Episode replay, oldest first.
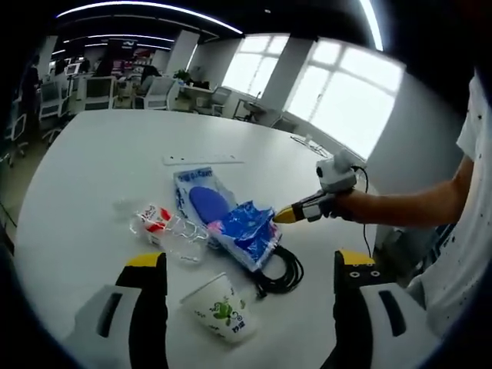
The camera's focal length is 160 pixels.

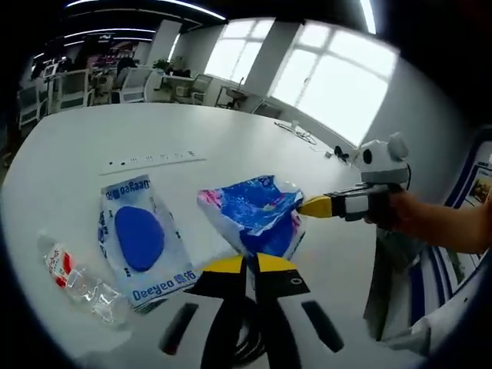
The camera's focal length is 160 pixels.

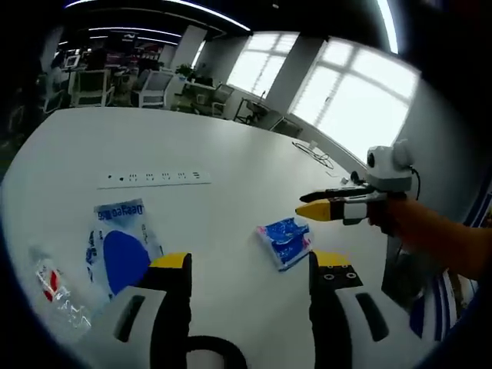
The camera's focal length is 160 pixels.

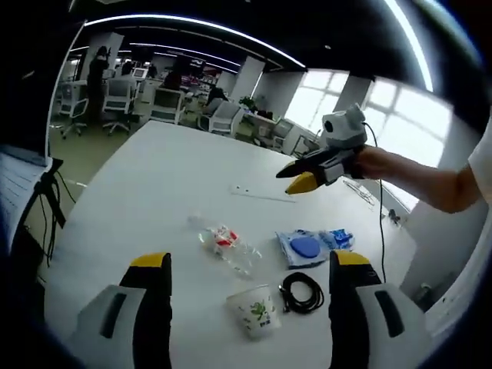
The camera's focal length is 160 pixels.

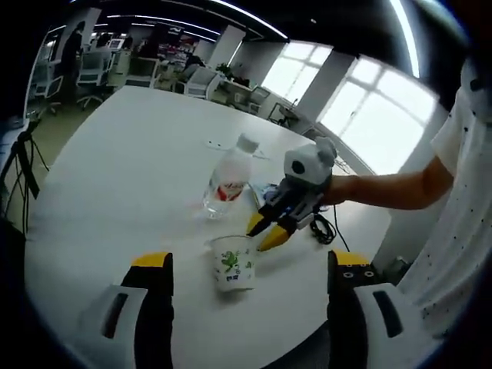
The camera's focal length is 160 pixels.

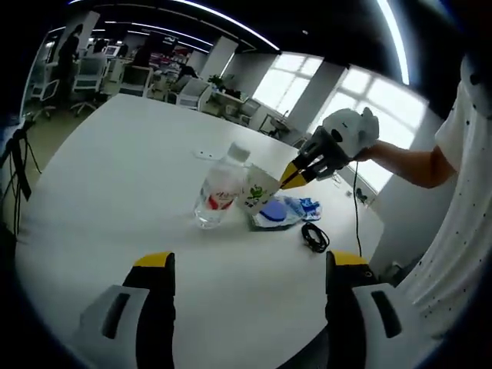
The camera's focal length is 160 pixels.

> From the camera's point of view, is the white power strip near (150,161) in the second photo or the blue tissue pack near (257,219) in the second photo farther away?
white power strip
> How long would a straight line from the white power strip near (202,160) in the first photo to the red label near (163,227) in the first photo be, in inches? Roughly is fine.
13
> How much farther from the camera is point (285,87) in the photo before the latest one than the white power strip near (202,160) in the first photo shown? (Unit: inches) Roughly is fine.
115
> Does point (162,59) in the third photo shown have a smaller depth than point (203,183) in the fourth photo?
no
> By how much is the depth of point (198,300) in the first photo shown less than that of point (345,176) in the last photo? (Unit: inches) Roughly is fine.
82
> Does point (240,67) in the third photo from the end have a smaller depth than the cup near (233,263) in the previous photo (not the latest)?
no
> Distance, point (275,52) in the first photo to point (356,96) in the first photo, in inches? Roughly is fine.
81
